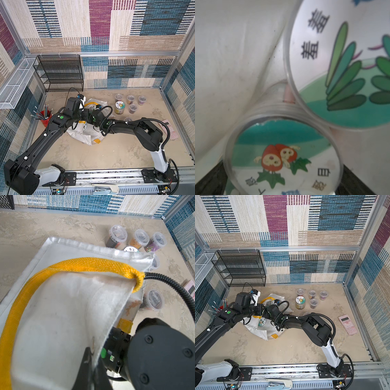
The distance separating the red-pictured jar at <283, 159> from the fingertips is 2.6 cm.
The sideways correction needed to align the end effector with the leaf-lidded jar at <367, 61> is 4.0 cm right.
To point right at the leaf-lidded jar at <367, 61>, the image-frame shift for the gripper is up.
